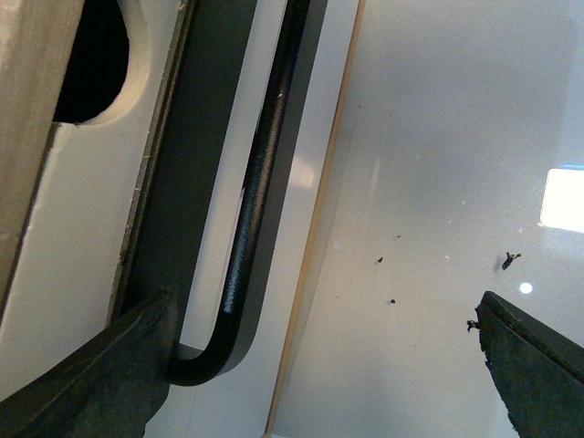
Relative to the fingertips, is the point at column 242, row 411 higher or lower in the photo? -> lower
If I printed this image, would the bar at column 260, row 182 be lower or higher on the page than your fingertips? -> higher
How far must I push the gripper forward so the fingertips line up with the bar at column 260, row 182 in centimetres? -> about 0.8 cm
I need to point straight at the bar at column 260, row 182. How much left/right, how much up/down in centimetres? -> left: 1.7 cm, up: 3.2 cm
